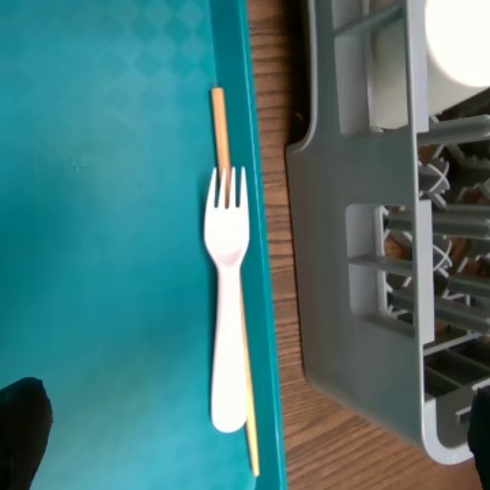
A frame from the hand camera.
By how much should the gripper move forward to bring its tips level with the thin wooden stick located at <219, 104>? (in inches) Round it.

7 inches

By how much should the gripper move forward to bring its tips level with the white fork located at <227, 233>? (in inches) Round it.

6 inches

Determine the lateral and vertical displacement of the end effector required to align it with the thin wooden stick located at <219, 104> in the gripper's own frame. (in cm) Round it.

left 2 centimeters; up 4 centimeters

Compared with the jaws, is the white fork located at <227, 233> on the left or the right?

left

